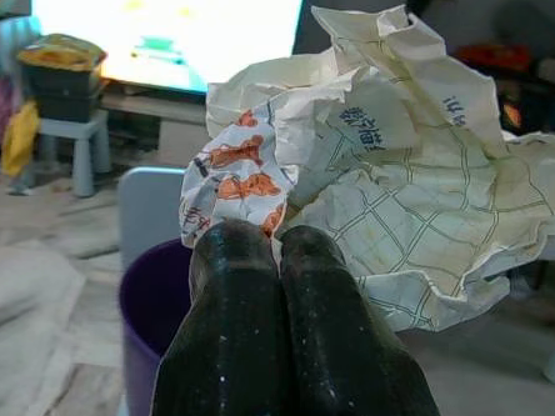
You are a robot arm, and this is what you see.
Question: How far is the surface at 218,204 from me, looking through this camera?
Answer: It's about 11.4 cm away.

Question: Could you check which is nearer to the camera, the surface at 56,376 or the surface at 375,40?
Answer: The surface at 375,40.

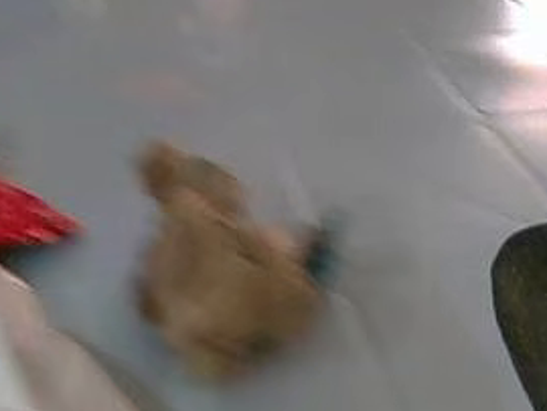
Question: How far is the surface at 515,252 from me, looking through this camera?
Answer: It's about 10.6 cm away.

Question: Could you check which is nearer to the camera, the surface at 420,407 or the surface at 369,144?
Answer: The surface at 420,407.

